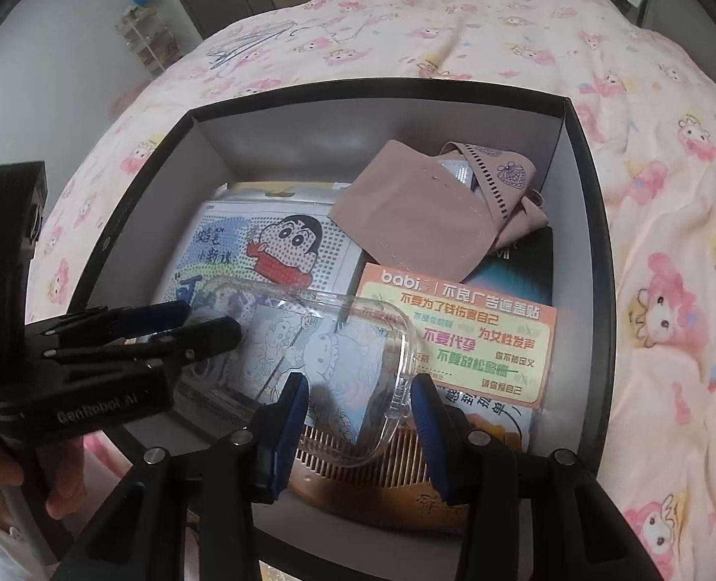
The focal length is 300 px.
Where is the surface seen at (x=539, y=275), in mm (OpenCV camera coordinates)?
(102, -9, 148)

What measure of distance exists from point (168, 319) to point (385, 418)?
149 mm

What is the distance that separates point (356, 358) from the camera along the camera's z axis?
13.1cm

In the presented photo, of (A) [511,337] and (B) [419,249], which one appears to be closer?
(A) [511,337]

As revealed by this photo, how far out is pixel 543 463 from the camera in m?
0.06

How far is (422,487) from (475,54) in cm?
50.3

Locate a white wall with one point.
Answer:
(44, 65)

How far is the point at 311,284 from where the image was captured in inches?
6.89

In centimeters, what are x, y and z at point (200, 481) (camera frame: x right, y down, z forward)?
(-4.1, 4.9, 5.9)

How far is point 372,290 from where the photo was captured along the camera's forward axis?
16.1 cm

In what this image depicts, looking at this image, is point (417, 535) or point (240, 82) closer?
point (417, 535)

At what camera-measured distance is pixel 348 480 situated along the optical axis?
0.399 feet

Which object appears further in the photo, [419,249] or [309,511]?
[419,249]

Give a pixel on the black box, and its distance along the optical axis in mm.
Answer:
(589, 241), 96 mm

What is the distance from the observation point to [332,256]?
179mm

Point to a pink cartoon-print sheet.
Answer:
[656, 212]

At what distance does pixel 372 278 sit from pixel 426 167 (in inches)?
2.99

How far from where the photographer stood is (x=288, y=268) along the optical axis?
0.603ft

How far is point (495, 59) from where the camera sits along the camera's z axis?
0.985ft

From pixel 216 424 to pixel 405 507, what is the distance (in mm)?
108
